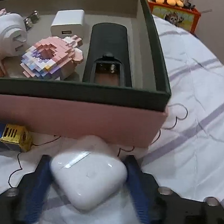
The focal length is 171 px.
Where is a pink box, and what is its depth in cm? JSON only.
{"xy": [40, 105], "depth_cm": 10.1}
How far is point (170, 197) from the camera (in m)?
0.07
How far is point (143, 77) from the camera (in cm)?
14.1
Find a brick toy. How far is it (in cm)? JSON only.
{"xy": [51, 58], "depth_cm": 14.2}
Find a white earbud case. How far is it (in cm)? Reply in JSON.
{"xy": [89, 177], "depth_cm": 9.8}
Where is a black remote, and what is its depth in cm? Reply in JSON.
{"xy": [108, 54], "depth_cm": 15.5}
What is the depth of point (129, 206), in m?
0.10
